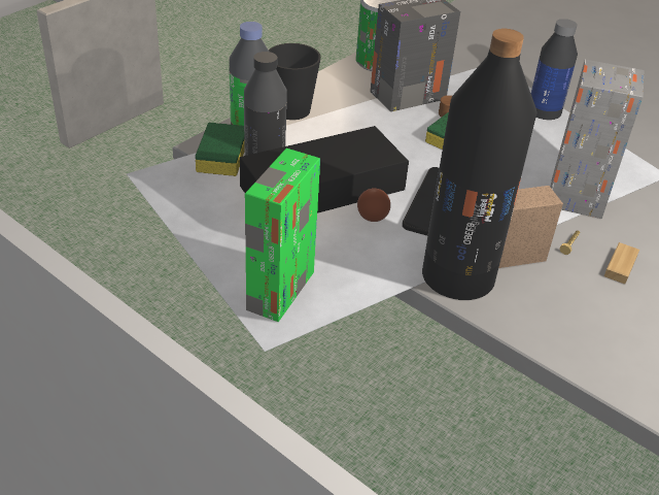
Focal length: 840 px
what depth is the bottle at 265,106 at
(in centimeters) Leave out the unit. 108.6
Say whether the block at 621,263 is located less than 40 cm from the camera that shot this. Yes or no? no
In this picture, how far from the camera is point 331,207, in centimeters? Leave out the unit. 109.5
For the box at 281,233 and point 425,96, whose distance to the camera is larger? point 425,96
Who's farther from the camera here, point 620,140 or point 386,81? point 386,81
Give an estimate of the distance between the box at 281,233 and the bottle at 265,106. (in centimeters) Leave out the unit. 28.5
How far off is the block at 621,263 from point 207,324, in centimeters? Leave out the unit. 140.1
